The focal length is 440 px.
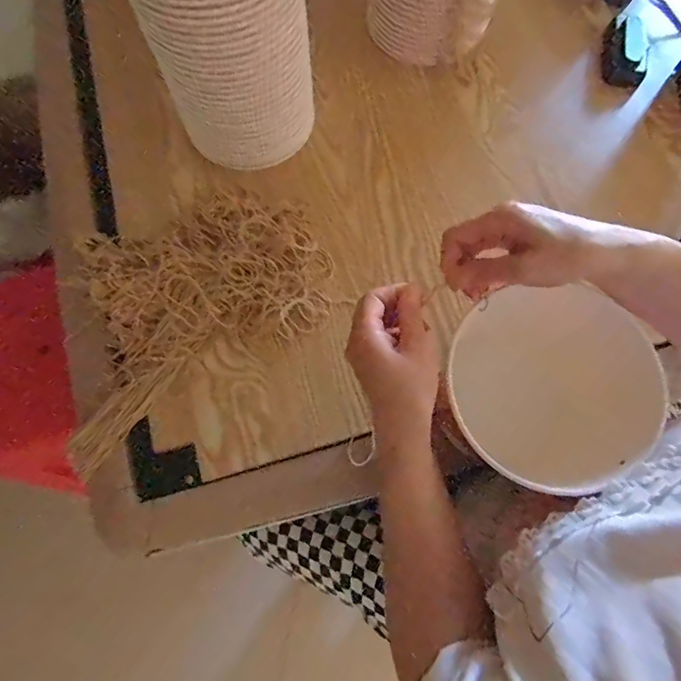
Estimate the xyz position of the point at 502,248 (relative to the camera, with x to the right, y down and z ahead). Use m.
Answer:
(0.118, -0.067, 0.320)

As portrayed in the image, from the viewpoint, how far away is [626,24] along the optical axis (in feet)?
1.878

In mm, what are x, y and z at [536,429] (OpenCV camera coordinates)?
(210, 95, 470)

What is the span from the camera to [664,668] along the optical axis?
0.192 m

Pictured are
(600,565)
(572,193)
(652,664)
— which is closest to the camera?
(652,664)

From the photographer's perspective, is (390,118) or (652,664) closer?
(652,664)

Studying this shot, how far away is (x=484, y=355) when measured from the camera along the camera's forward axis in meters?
0.485

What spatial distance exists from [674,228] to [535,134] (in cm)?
20.3

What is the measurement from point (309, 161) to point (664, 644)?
21.19 inches

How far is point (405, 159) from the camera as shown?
547mm

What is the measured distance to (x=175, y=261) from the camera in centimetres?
47.1

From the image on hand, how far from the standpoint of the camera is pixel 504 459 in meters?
0.469

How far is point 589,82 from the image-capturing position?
1.920ft

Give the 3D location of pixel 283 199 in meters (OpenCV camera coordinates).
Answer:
(-0.069, -0.169, 0.528)

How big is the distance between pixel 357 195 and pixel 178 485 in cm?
38.4

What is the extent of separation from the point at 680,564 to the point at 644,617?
35 millimetres

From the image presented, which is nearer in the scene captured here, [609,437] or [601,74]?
[609,437]

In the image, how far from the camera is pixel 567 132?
570 millimetres

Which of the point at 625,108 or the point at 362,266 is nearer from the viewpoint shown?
the point at 362,266

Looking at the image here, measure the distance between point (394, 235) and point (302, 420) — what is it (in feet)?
0.786

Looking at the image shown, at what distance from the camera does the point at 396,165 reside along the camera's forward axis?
547mm

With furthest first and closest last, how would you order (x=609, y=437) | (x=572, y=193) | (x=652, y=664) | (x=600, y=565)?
(x=572, y=193) → (x=609, y=437) → (x=600, y=565) → (x=652, y=664)

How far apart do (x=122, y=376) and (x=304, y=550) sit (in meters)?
0.315
